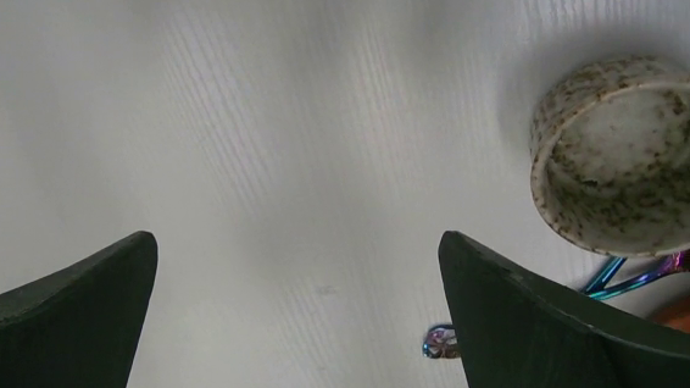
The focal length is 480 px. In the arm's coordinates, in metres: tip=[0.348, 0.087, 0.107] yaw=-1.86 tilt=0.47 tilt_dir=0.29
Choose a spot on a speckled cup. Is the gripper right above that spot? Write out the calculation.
Speckled cup: at (618, 158)
Spot straight below the gripper: (350, 128)
Offset right in the image ≈ 0.114 m
Offset up in the image ≈ 0.004 m
Image right, in the arm's axes = (cos(yaw), sin(yaw)) = (cos(-1.86), sin(-1.86)) = (-0.285, -0.958)
Image up, in the arm's axes = (-sin(yaw), cos(yaw)) = (0.958, -0.285)
Move = offset right · image right + offset up · image up = 0.114 · (-0.285, -0.958) + 0.004 · (0.958, -0.285) = (-0.029, -0.110) m
Target = tip + move = (0.348, 0.087) + (-0.029, -0.110) = (0.319, -0.023) m
Length of the move = √((-0.029)² + (-0.110)²) = 0.114 m
Lined up (within 0.02 m)? 0.114 ≥ 0.02, so no
